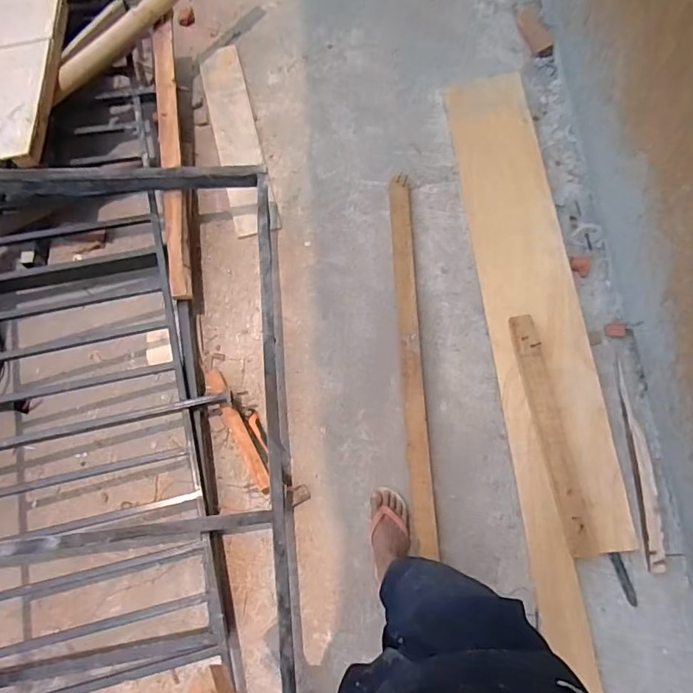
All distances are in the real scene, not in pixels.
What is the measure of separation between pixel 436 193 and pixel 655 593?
4.001 ft

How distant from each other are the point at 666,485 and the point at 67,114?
206.3cm

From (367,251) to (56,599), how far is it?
50.04 inches

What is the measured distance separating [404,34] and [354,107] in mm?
346

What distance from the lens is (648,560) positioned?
1.207 metres

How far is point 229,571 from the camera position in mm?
1193

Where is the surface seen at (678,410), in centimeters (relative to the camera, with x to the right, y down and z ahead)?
(75.9, 14.7, 115.6)

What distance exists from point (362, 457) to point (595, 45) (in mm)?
1262

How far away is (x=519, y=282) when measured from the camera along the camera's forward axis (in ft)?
4.730

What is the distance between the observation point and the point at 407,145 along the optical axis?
161.8 cm

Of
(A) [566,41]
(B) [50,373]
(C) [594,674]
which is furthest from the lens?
(A) [566,41]

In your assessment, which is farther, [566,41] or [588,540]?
[566,41]

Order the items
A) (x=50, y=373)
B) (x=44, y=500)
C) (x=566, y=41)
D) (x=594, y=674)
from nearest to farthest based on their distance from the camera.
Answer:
(x=594, y=674), (x=44, y=500), (x=50, y=373), (x=566, y=41)

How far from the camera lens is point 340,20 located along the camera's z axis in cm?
179.1

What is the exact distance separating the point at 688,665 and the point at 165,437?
54.09 inches

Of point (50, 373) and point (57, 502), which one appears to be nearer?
point (57, 502)

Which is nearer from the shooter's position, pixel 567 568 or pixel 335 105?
pixel 567 568

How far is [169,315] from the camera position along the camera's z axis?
51.81 inches

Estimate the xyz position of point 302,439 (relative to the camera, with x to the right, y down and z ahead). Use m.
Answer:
(-0.120, 0.253, 1.320)

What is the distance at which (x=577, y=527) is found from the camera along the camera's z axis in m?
1.180

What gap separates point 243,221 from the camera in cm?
153.0

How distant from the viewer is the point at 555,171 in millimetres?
1551

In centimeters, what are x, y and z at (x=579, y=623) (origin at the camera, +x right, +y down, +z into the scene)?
(53.7, 64.2, 114.0)
